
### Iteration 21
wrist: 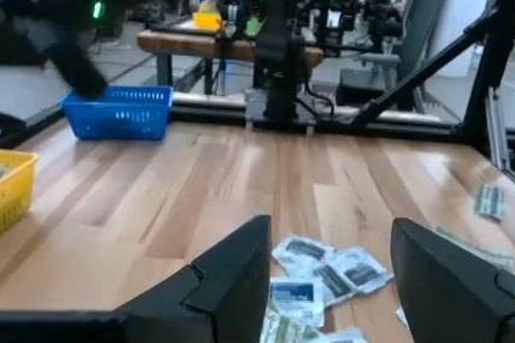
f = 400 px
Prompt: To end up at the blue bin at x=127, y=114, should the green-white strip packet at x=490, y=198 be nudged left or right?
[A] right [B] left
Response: [B]

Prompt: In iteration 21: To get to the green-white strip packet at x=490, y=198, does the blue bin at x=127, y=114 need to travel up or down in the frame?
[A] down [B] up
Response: [A]


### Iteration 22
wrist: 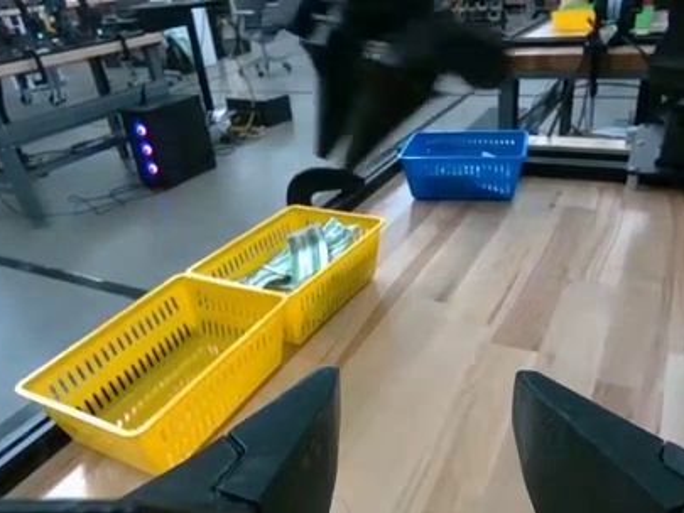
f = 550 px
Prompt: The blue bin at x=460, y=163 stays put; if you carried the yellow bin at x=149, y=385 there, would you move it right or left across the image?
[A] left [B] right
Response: [B]


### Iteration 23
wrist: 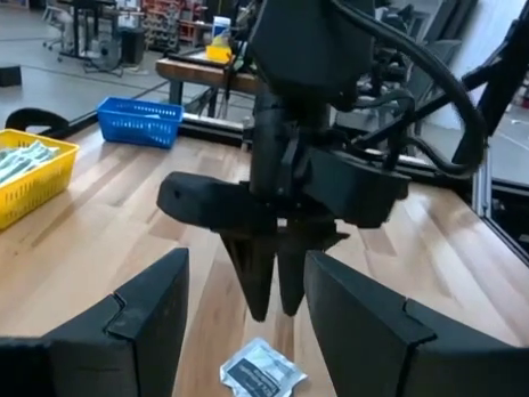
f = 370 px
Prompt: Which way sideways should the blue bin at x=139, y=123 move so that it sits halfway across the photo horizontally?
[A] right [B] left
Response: [A]

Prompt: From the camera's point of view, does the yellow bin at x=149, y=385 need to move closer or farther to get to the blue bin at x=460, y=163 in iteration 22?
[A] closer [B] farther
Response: [B]

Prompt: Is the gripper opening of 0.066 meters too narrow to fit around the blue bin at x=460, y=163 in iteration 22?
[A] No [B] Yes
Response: [B]

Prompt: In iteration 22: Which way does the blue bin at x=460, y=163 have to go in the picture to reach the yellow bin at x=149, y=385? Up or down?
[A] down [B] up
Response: [A]

